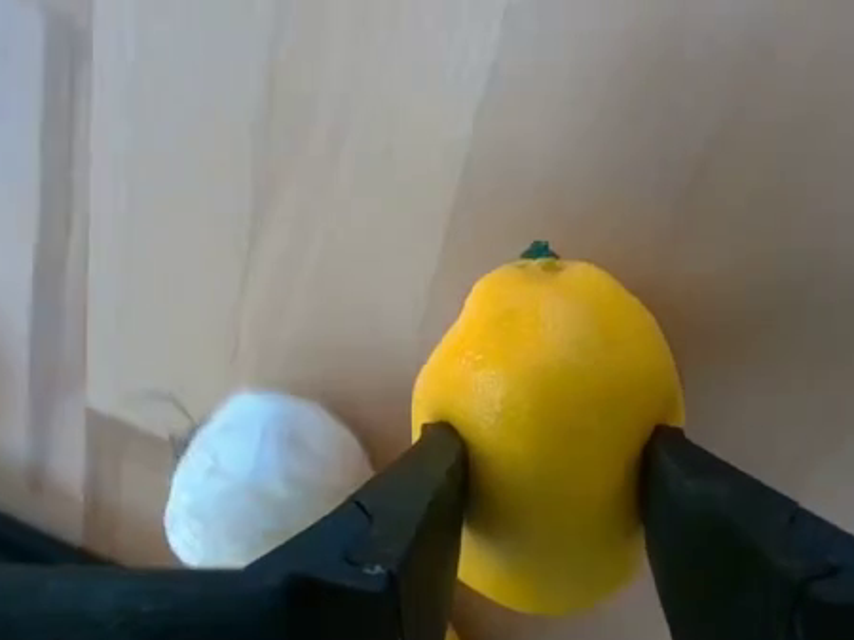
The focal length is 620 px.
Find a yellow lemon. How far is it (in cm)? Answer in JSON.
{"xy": [545, 378], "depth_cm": 9.2}
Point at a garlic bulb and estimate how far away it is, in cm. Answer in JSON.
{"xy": [272, 466], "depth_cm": 14.5}
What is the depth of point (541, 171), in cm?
13.4
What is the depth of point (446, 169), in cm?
13.8
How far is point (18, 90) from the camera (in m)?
0.15
